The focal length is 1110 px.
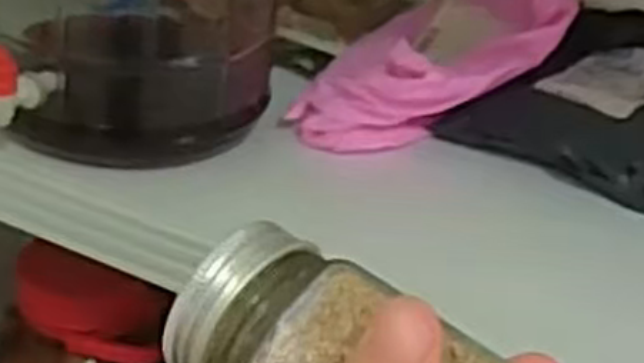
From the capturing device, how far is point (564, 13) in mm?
927

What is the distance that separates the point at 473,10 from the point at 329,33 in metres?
0.12

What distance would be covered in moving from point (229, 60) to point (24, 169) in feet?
0.58

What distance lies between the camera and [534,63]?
0.88 m

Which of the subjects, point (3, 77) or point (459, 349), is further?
point (3, 77)

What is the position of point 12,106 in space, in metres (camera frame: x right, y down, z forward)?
(-0.206, -0.050, 0.732)

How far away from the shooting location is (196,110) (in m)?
0.76

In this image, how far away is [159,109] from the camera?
751 mm

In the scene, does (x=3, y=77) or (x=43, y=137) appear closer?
(x=3, y=77)

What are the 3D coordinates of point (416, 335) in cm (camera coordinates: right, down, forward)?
(1.8, 2.9, 20.9)

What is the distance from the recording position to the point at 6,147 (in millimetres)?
804

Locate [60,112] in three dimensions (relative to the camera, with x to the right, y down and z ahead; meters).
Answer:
(-0.181, -0.048, 0.766)

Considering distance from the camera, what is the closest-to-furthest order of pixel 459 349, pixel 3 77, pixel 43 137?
pixel 459 349 < pixel 3 77 < pixel 43 137

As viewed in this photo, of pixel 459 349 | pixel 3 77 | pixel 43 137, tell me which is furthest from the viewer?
pixel 43 137

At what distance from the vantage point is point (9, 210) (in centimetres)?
83.1

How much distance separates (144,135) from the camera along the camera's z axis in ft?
2.52

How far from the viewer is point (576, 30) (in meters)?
0.93

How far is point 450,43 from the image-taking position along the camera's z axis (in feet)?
3.08

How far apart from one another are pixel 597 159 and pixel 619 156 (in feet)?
0.05

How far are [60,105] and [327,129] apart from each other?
19.8 centimetres

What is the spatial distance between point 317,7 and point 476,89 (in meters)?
0.18

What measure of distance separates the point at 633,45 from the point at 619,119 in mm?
117
